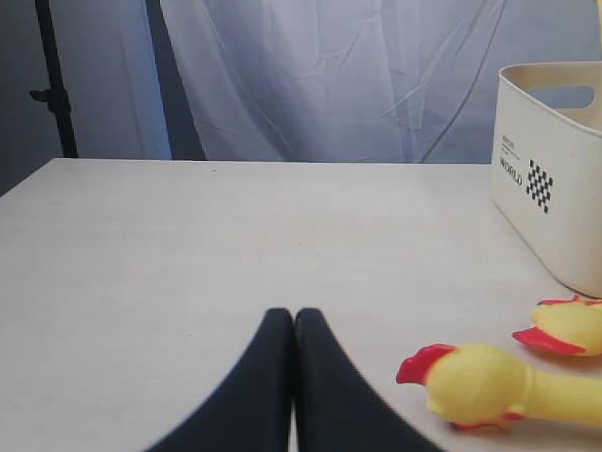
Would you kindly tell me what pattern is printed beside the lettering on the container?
It is a black checkered pattern.
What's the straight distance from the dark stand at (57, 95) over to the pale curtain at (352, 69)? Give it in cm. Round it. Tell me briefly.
roughly 45 centimeters
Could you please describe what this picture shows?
A pale tabletop with a cream container and yellow and red rubbery-looking objects on its right side, a dark gripper in the foreground, and a pale sheet hanging behind.
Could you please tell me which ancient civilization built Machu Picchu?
The Inca
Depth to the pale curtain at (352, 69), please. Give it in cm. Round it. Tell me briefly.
I'd say 79 centimeters.
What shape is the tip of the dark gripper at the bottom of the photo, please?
Pointed, like a triangle
